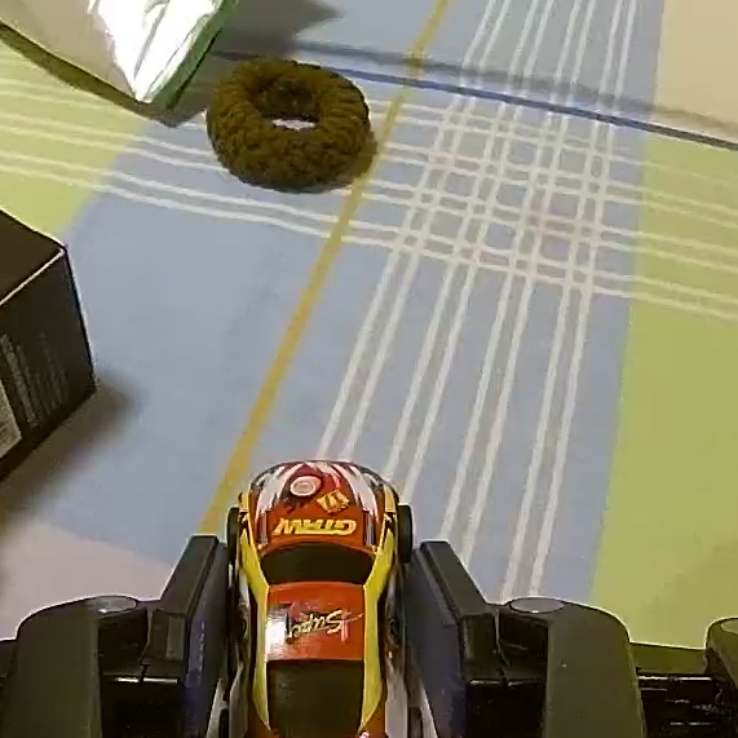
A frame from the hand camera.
The brown scrunchie has a width of 44 millimeters.
In the comparison between the toy car and the brown scrunchie, the closer to the camera is the toy car.
